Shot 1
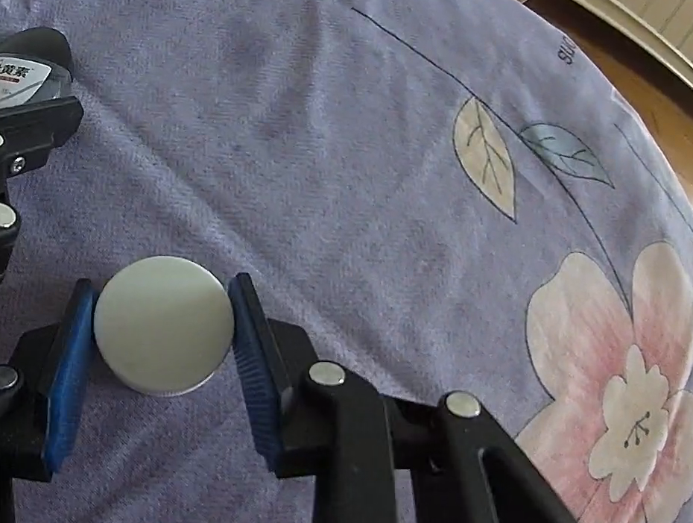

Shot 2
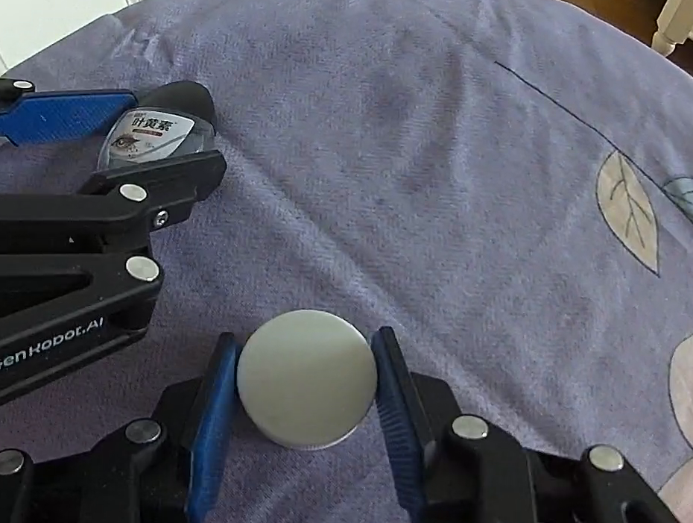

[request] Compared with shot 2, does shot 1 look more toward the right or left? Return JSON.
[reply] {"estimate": "right"}
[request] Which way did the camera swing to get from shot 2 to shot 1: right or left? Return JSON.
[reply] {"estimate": "right"}
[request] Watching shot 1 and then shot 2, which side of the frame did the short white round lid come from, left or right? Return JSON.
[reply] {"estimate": "left"}
